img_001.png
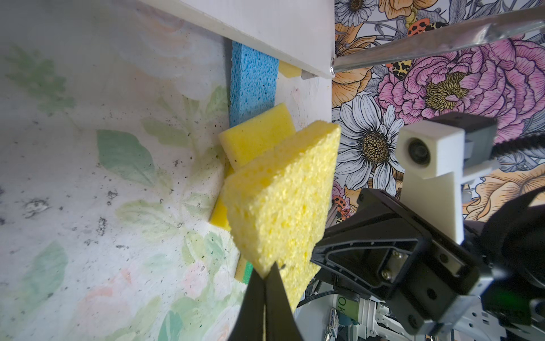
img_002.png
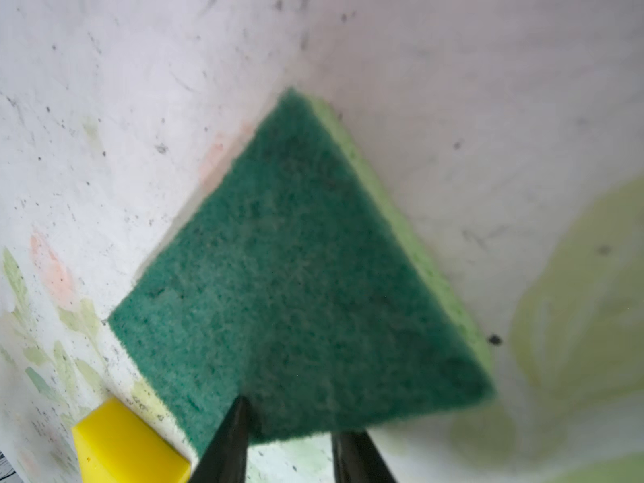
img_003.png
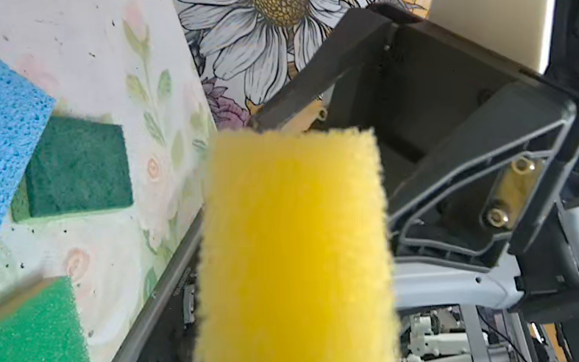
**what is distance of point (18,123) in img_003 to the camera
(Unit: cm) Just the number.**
32.9

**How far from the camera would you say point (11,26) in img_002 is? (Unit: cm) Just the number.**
9.8

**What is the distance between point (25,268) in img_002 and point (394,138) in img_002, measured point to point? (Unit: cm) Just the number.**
23.8

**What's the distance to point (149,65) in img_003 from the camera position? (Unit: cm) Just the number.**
56.9

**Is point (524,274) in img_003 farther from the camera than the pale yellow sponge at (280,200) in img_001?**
Yes.

